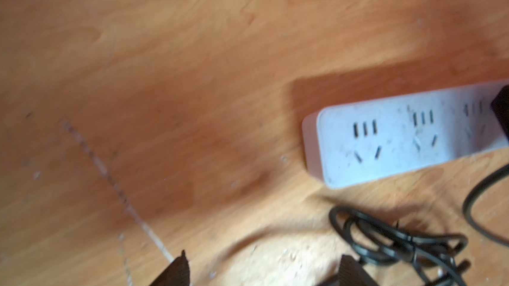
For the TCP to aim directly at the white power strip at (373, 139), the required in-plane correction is 0.07 m to the right and 0.04 m up.
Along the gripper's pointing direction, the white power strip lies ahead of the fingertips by 0.05 m.
